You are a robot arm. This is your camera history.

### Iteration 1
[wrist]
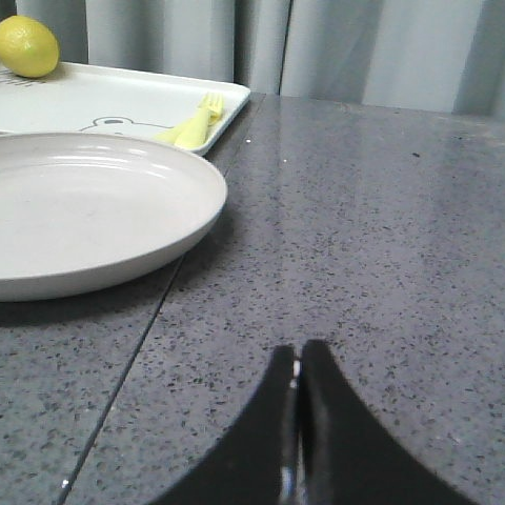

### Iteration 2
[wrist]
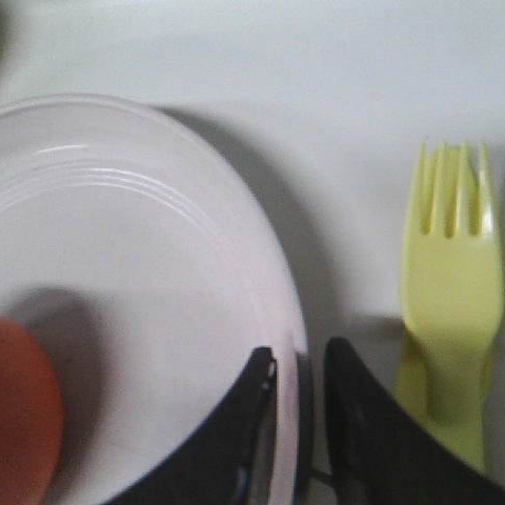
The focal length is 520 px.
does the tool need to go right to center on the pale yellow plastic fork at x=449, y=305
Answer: Yes.
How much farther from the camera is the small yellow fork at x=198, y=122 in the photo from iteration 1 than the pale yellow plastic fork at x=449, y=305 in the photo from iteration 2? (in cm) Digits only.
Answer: 35.3
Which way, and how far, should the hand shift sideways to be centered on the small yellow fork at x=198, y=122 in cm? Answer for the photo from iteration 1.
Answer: left: 9.7
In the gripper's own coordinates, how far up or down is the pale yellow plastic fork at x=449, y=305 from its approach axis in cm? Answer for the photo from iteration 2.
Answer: up: 1.2
